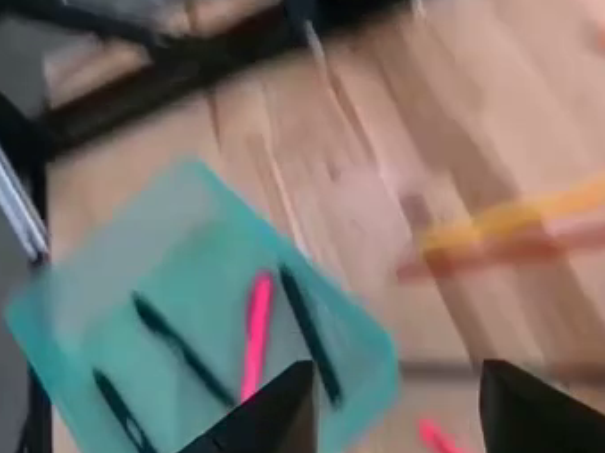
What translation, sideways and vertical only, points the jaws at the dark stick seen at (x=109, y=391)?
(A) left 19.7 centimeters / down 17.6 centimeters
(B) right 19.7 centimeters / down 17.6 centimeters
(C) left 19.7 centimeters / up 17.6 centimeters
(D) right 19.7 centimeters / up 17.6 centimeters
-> (A)
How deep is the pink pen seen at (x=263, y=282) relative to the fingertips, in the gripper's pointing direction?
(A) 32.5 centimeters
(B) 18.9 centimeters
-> (A)
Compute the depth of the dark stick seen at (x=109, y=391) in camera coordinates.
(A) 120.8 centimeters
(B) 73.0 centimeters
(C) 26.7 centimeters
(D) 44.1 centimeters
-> (D)
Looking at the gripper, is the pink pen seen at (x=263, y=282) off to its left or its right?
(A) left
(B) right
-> (A)
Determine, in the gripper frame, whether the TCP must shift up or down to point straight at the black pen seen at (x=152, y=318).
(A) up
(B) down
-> (B)
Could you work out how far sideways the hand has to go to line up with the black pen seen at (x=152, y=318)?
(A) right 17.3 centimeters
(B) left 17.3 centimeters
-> (B)
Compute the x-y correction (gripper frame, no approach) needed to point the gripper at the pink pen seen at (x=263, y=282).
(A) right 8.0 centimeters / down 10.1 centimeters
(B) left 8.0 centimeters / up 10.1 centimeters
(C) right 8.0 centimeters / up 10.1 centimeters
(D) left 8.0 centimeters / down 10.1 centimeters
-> (D)
